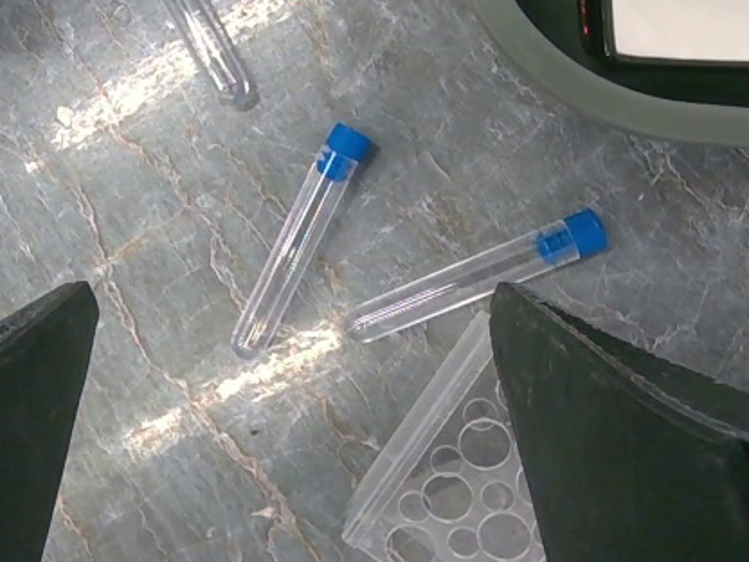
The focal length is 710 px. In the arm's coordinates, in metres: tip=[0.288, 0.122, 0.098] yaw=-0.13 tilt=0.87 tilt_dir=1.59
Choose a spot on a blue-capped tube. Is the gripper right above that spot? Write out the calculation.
Blue-capped tube: at (348, 148)
Going straight down, the gripper lands at: (339, 268)
Error right in the picture ≈ 0.005 m
Error up in the picture ≈ 0.040 m
Picture right, in the arm's axes = (cos(yaw), sin(yaw)) = (cos(-0.13), sin(-0.13)) = (0.992, -0.130)
Picture up, in the arm's axes = (-sin(yaw), cos(yaw)) = (0.130, 0.992)
Move = error right × picture right + error up × picture up = 0.005 × (0.992, -0.130) + 0.040 × (0.130, 0.992) = (0.010, 0.039) m
New position = tip + move = (0.288, 0.122) + (0.010, 0.039) = (0.298, 0.161) m
Distance to move = √(0.010² + 0.039²) = 0.040 m
Lined up (within 0.02 m)? 0.040 ≥ 0.02, so no
